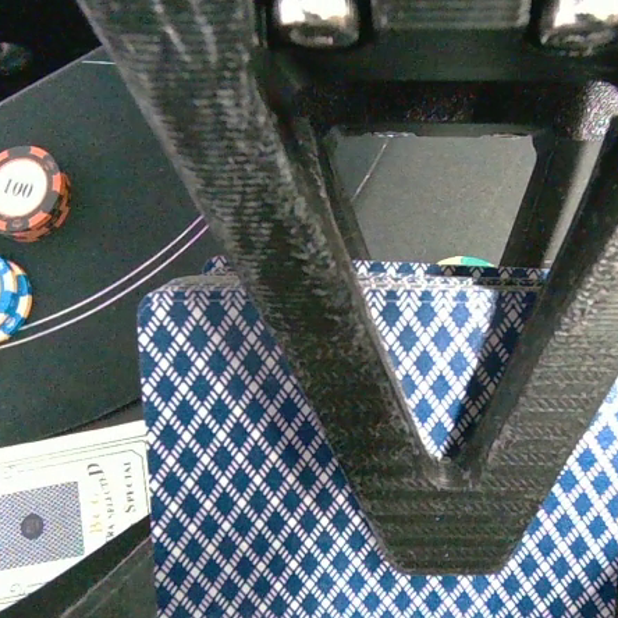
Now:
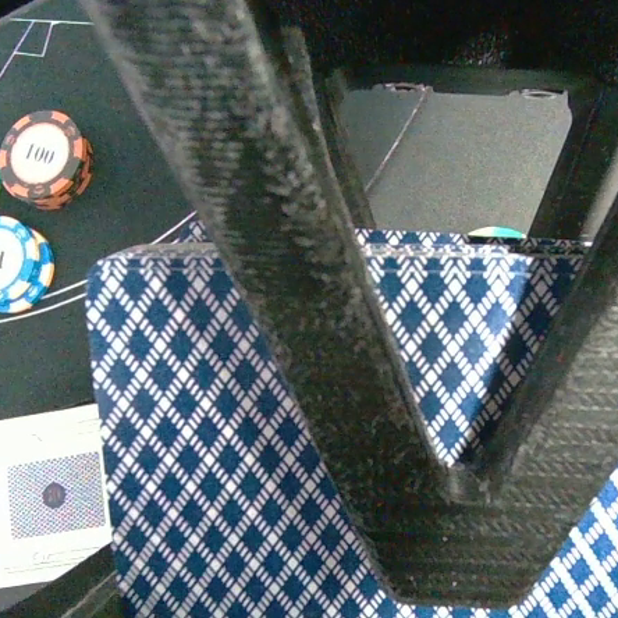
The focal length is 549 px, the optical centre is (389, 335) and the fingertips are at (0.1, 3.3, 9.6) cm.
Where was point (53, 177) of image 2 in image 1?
[31, 210]
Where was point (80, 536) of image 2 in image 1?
[59, 566]
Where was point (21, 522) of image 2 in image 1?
out of view
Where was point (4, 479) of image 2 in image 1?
out of view
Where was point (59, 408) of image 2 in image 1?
[39, 438]
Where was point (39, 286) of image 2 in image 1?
[17, 317]
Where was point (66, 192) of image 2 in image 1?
[44, 225]
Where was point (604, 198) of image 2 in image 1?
[560, 230]
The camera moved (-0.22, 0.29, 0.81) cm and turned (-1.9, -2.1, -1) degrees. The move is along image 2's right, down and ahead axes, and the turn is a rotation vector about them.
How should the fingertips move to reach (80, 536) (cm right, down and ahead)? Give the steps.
Match in image 1: (59, 566)
Lens distortion: small
Corrected for the turn = (59, 566) rotated by (1.9, 2.1, 1) degrees = (86, 535)
Parallax in x = 86 - 80 = 6 px, too small to triangulate
Depth by eye ≈ 20.7 cm
Right of the camera ≈ -11.9 cm
Down from the camera ≈ 7.7 cm
From the fingertips = (right, down, depth) - fingertips = (-11.9, 7.7, 20.7) - (0.1, 3.3, 9.6) = (-12.0, 4.4, 11.1) cm
Between the fingers? no
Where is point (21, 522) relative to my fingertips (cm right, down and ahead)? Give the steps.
Match in image 1: out of view, so can't triangulate
Depth by eye ≈ 21.1 cm
Right of the camera ≈ -14.4 cm
Down from the camera ≈ 7.3 cm
From the fingertips = (right, down, depth) - fingertips = (-14.4, 7.3, 21.1) - (0.1, 3.3, 9.6) = (-14.5, 4.0, 11.5) cm
Between the fingers? no
